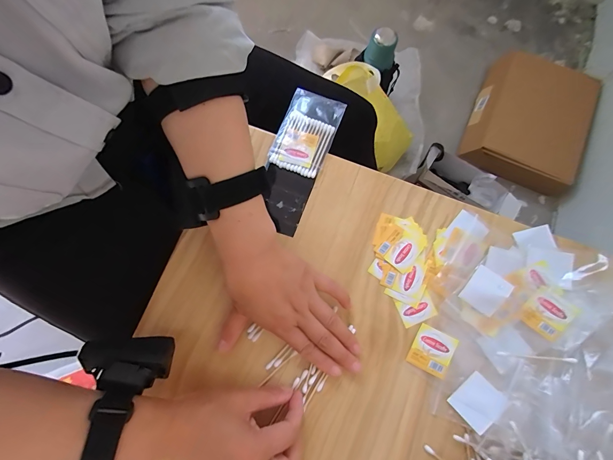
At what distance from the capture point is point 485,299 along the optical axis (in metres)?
0.34

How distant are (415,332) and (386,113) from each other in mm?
549

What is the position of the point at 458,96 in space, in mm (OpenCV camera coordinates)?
(545, -478, 1127)

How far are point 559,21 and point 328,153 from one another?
136.6cm

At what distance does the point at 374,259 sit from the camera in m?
0.35

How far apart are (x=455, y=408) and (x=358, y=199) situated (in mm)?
239

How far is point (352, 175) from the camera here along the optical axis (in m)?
0.38

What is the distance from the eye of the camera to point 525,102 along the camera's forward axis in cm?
108.6

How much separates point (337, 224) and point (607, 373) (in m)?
0.31

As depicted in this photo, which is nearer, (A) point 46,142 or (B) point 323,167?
(A) point 46,142

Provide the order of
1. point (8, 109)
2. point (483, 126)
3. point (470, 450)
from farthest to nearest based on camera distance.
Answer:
point (483, 126) > point (470, 450) > point (8, 109)

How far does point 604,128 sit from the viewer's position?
100.6 cm

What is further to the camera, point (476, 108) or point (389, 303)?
point (476, 108)

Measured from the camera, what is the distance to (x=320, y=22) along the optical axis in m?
1.16

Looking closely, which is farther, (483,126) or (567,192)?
(483,126)

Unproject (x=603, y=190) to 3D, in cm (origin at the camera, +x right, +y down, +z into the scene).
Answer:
(104.1, -13.8, 110.5)

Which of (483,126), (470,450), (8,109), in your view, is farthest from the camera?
(483,126)

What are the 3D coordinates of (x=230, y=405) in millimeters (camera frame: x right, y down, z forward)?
(-65, 150, 269)

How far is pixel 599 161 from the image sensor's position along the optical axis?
105.4 centimetres

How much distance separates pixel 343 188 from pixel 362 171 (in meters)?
0.03

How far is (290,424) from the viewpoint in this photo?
278 mm

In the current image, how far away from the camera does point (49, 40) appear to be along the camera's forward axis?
166 millimetres

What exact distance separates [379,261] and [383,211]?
2.36 inches
